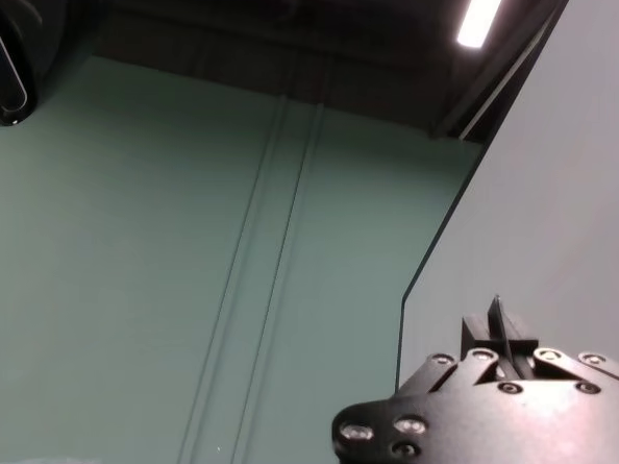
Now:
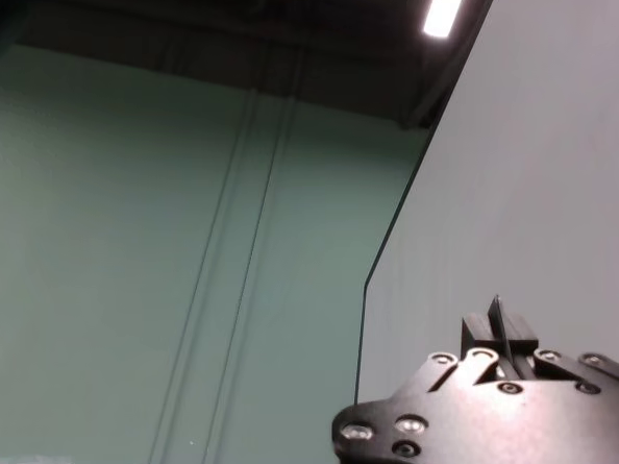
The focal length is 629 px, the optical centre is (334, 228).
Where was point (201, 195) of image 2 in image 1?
[231, 200]
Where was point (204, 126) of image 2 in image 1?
[235, 131]
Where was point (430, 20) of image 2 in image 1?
[464, 30]
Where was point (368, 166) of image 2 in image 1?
[396, 174]
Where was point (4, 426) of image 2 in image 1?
[34, 426]
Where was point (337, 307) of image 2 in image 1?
[364, 315]
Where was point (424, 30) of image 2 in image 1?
[457, 40]
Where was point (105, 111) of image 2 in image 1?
[138, 114]
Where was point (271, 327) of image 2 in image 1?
[298, 334]
